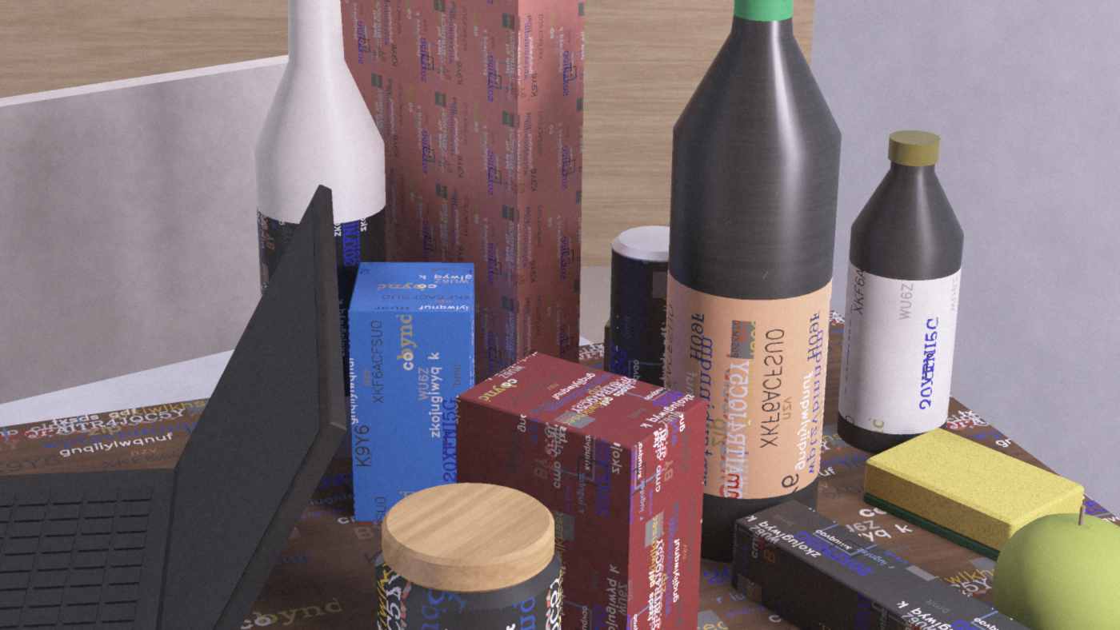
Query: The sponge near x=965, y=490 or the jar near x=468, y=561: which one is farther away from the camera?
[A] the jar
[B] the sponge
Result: B
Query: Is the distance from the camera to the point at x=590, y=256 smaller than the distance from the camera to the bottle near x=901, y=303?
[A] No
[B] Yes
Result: A
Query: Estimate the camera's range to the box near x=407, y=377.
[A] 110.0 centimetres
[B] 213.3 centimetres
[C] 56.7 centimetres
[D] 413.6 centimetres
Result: A
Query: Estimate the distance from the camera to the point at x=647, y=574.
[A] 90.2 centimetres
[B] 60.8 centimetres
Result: A
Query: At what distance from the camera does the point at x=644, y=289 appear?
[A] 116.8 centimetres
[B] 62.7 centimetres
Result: A
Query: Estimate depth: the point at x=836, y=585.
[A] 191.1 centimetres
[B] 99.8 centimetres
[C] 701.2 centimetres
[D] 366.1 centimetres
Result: B
